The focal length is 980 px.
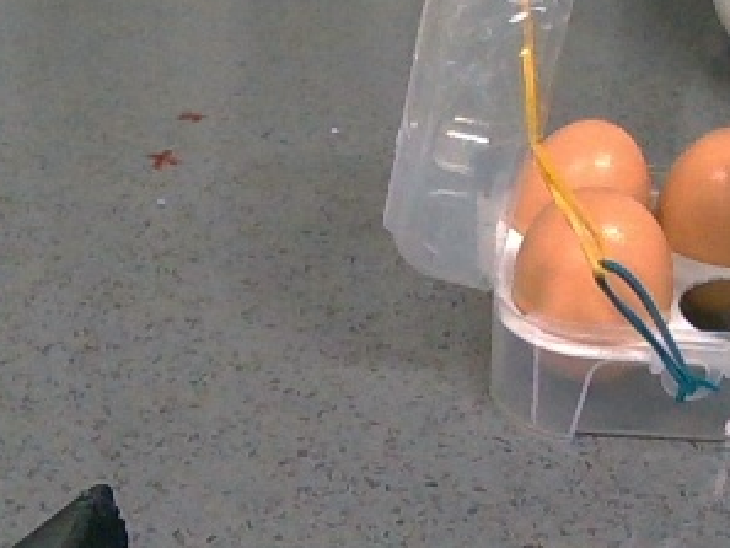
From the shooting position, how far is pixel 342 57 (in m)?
0.540

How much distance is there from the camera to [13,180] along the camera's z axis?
0.397m

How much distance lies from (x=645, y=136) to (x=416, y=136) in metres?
0.246

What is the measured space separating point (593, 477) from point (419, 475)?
0.147 feet

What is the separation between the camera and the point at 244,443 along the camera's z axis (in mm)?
259

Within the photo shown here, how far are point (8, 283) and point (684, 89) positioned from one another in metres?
0.350

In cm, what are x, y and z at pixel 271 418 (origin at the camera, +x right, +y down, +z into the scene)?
(-2.5, 4.0, 26.8)

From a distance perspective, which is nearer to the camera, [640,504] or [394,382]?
[640,504]

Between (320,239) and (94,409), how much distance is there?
4.50 inches

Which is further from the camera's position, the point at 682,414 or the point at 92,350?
the point at 92,350

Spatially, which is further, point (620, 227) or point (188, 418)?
point (188, 418)

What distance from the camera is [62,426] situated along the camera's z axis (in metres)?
0.265

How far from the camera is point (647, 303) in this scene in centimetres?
23.0

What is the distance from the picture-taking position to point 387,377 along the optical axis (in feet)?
0.930

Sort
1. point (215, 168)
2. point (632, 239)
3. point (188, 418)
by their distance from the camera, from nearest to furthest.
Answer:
1. point (632, 239)
2. point (188, 418)
3. point (215, 168)

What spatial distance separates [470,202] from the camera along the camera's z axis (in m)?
0.244

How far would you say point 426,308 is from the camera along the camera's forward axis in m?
0.317

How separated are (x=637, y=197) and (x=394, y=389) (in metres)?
0.089

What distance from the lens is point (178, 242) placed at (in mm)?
354

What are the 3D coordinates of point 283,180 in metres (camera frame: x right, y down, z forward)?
(-0.032, -0.037, 0.400)

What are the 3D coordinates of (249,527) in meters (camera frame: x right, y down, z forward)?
(-0.027, 0.060, 0.233)

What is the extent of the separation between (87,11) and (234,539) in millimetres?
459

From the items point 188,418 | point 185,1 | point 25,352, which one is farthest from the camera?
point 185,1
